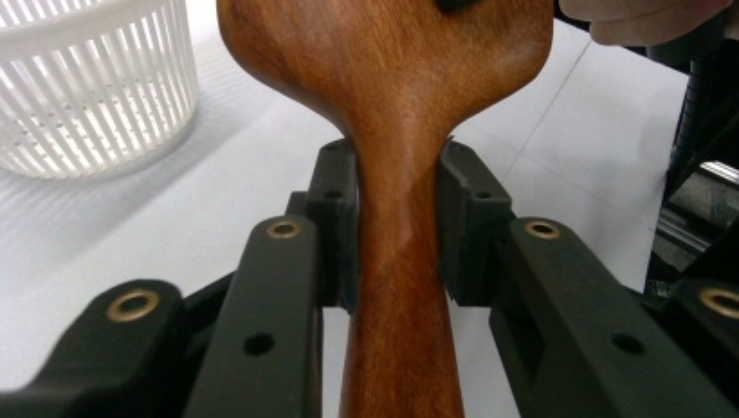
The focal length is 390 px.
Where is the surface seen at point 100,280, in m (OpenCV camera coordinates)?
(-0.133, 0.035, 0.191)

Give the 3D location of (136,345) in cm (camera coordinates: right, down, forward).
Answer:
(-3.1, 1.8, 5.2)

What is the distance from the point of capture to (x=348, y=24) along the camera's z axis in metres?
0.091

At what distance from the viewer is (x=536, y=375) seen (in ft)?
0.217

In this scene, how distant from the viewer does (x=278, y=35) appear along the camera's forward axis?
0.090 m

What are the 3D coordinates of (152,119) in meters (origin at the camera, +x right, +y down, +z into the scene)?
(-0.124, -0.051, 0.221)

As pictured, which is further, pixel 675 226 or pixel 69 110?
pixel 675 226

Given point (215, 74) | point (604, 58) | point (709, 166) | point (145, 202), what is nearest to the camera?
point (145, 202)

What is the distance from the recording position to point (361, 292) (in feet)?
0.301

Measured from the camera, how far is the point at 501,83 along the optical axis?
4.11 inches

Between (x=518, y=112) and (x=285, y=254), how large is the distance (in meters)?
0.312

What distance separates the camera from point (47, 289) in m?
0.184

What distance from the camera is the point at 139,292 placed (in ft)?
0.203

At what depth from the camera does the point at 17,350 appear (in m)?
0.168

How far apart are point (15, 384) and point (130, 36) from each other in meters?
0.158

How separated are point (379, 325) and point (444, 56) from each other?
6.8cm

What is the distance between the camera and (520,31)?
0.102 m

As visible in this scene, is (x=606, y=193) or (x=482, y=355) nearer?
(x=482, y=355)

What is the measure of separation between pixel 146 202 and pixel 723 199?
1.708 meters

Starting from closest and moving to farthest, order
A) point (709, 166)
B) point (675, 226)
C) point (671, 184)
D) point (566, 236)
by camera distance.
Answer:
point (566, 236)
point (671, 184)
point (675, 226)
point (709, 166)

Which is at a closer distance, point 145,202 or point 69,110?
point 69,110

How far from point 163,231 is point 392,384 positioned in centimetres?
17.8

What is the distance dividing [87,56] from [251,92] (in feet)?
0.416
